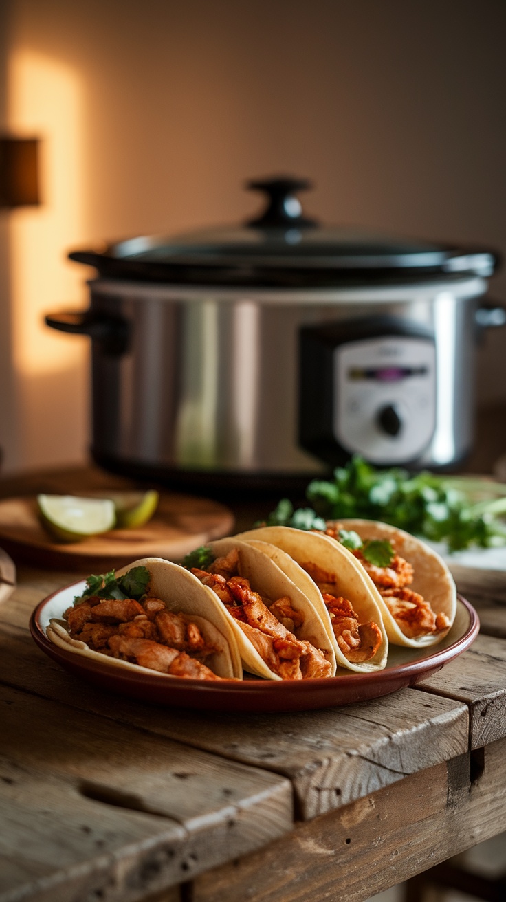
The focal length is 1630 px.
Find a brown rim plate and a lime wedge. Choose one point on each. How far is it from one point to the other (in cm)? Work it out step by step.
Brown rim plate: at (254, 687), depth ≈ 93.6 cm
Lime wedge: at (75, 516), depth ≈ 129.4 cm
Difference in the image plane ≈ 16.4 cm
Depth difference = 129.4 - 93.6 = 35.8 cm
Total distance = √(difference in the image plane² + depth difference²) = √(16.4² + 35.8²) = 39.4 cm
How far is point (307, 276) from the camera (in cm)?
140.6
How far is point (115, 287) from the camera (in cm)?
148.0
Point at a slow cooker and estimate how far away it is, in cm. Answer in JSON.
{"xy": [280, 351], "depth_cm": 143.0}
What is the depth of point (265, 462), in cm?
144.3
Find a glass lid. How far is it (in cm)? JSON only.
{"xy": [282, 253], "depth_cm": 149.2}
